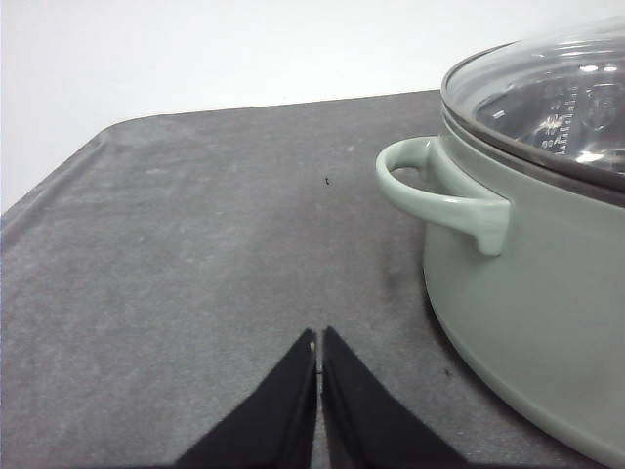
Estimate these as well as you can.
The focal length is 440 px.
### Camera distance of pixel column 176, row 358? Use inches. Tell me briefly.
It's 11.3 inches away.

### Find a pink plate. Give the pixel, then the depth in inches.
I don't see the pink plate anywhere in the frame.

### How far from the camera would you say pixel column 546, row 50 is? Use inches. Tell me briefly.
Somewhere near 11.2 inches.

